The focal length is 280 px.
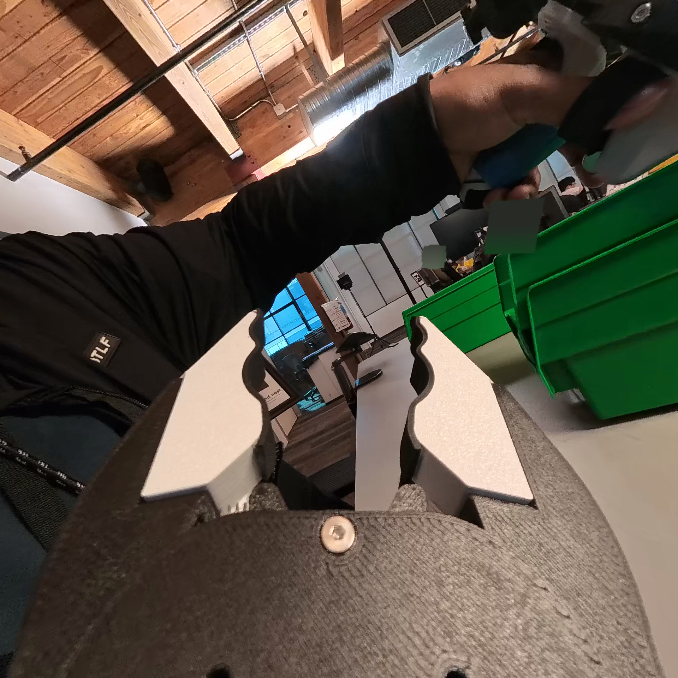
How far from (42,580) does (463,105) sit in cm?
28.7

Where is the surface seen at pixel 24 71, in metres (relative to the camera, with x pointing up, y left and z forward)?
(1.740, 2.048, 1.850)

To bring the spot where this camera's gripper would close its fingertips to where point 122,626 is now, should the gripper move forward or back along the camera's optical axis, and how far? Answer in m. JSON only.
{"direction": "back", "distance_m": 0.113}

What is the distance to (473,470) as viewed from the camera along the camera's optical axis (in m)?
0.066

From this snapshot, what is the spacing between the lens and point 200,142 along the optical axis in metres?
3.034

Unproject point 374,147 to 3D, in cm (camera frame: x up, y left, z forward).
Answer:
(15.2, -2.8, 22.6)

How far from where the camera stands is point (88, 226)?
7.658ft

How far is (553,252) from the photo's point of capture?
0.557 ft

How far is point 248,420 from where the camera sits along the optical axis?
0.076 meters

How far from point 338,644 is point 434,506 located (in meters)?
0.039

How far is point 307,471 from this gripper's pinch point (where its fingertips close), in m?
2.633

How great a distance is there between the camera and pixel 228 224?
363 millimetres

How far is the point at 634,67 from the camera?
138mm

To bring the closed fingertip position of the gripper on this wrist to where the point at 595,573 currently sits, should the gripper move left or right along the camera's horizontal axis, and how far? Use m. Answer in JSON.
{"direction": "right", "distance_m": 0.047}

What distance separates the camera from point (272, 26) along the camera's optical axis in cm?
240.2

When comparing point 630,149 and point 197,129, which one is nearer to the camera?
point 630,149

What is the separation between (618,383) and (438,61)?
3462 millimetres

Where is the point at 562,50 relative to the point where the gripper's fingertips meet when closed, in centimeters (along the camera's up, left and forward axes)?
(16.0, -13.7, 1.9)

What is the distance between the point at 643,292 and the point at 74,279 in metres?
0.454

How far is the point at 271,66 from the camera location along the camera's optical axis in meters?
2.717

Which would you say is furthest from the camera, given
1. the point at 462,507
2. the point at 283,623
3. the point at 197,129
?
the point at 197,129

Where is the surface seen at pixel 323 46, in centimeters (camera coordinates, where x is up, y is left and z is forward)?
(257.1, 13.5, 250.3)

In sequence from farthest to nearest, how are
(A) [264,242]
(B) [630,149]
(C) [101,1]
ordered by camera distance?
(C) [101,1], (A) [264,242], (B) [630,149]

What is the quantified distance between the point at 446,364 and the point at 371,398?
417 mm

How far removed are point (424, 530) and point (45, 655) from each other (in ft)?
0.194

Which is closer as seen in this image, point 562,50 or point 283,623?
point 283,623

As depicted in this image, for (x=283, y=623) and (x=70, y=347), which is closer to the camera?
(x=283, y=623)
